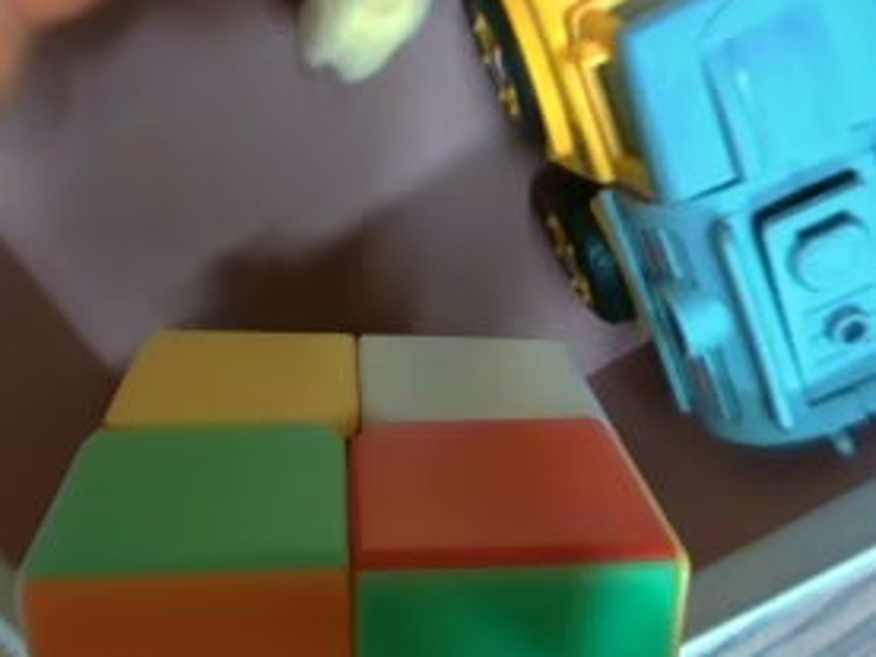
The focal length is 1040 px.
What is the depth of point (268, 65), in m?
0.211
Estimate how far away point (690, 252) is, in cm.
16.6
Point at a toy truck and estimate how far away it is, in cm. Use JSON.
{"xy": [753, 223], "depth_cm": 16.0}
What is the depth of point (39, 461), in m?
0.189
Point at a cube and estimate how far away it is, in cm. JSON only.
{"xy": [188, 623], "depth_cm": 7.4}
